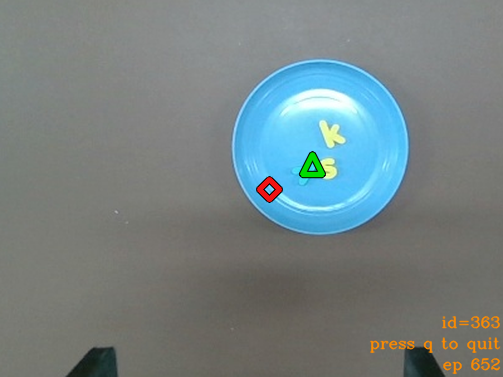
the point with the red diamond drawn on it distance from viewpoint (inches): 22.4
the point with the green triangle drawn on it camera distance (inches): 22.1
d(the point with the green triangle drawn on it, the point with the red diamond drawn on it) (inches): 2.3
